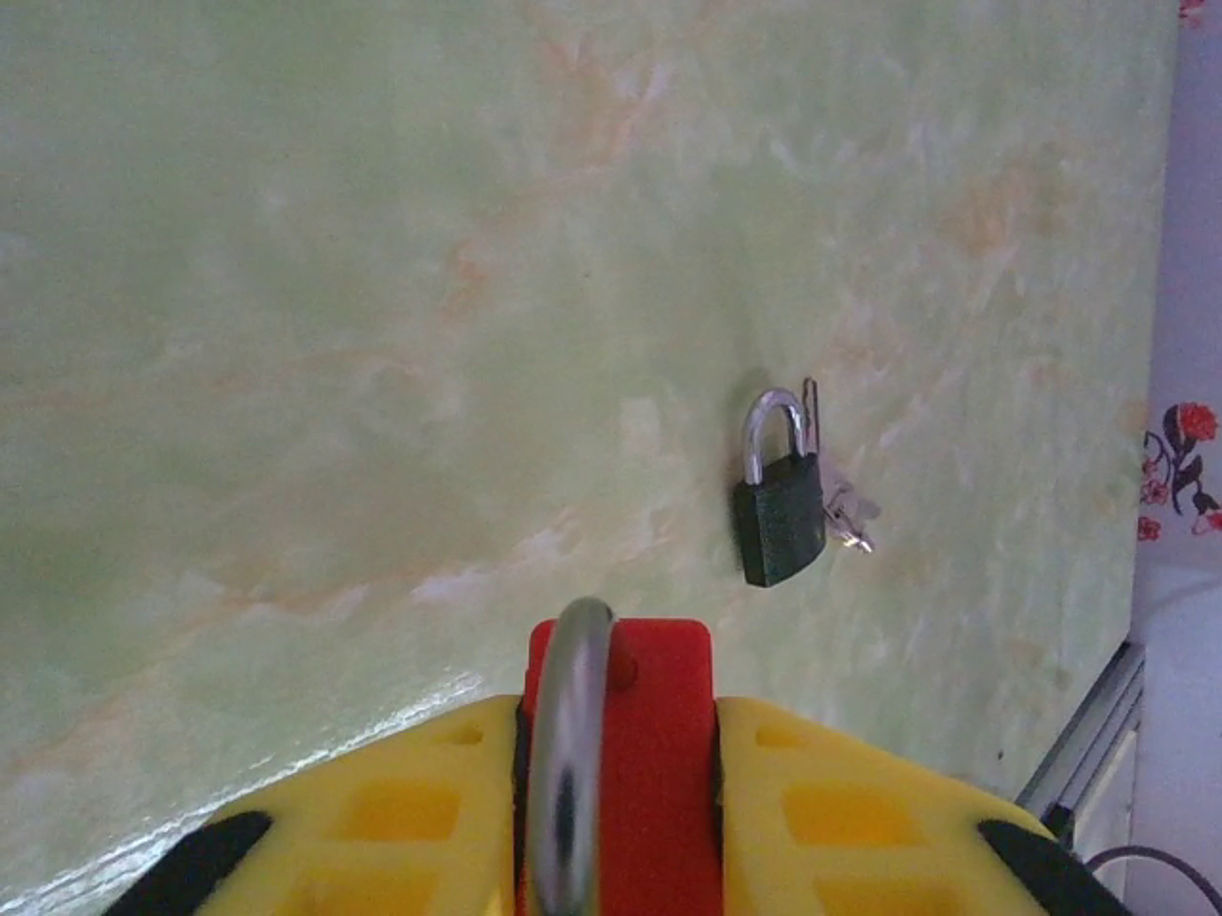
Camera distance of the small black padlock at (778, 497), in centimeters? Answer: 19.9
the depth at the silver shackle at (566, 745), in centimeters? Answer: 6.4
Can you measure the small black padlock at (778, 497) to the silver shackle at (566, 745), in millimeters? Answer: 144
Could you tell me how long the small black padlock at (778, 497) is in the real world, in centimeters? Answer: 5.1
